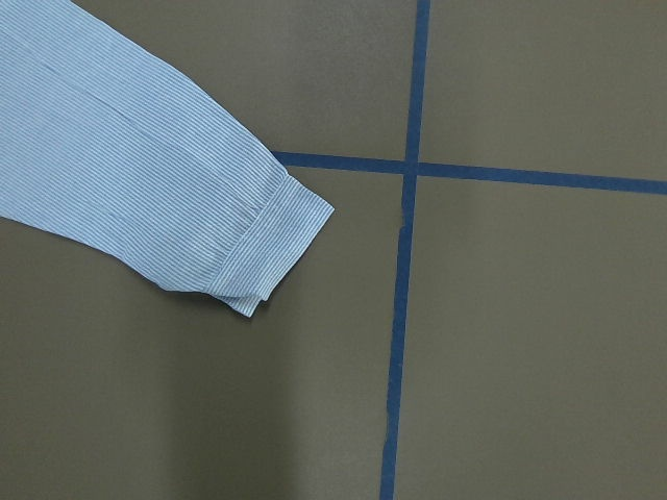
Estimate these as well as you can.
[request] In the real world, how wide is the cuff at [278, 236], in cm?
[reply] 4.1 centimeters
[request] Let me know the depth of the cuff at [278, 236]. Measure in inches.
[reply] 14.0 inches
